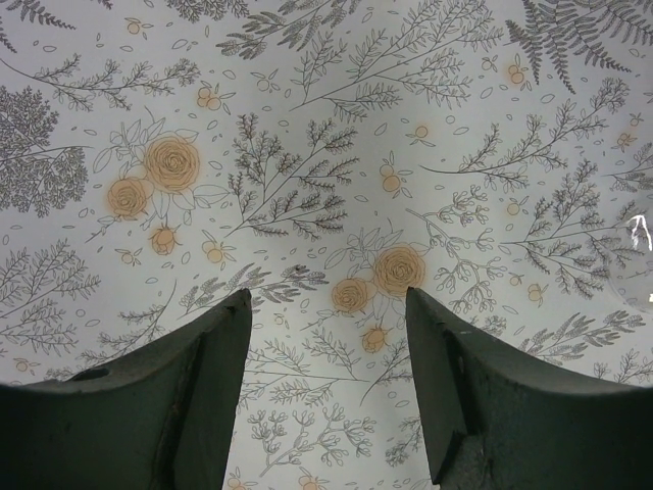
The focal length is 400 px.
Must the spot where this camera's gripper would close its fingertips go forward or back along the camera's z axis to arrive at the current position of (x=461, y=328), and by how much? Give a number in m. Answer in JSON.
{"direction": "back", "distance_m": 0.045}

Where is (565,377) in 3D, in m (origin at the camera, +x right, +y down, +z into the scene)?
(0.042, 0.024, 0.071)

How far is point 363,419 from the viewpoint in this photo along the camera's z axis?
314mm

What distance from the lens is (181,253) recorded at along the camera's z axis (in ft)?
0.954

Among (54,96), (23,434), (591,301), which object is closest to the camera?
(23,434)

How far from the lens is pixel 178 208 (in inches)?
11.27

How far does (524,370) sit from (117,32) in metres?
0.315

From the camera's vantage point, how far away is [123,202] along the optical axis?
284 millimetres

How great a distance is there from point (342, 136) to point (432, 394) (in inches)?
8.33

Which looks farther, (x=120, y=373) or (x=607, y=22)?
(x=607, y=22)

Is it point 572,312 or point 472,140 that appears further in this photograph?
point 572,312

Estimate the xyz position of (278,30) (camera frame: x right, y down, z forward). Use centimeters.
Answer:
(-3.7, -14.8, 27.3)

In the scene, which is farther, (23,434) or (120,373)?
(120,373)

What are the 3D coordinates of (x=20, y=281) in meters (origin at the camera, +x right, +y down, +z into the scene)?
(-0.227, 0.026, 0.288)

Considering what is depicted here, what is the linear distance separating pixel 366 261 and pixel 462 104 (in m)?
0.132

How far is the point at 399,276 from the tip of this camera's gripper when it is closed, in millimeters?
159

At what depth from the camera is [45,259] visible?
28.7 centimetres

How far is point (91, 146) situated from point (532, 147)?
1.035ft

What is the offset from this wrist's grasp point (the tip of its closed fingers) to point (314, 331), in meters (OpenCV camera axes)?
(-0.011, 0.045, 0.154)

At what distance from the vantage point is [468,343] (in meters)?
0.093

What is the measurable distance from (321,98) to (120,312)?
21.5 centimetres

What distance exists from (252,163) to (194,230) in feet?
0.210

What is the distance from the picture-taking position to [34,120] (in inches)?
10.79

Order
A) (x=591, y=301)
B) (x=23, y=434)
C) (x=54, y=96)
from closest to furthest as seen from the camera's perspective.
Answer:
(x=23, y=434)
(x=54, y=96)
(x=591, y=301)

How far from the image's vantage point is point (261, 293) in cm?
29.7

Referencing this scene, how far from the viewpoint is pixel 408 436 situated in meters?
0.318

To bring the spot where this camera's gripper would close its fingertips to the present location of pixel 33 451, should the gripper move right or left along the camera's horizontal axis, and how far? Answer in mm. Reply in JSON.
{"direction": "left", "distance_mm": 32}
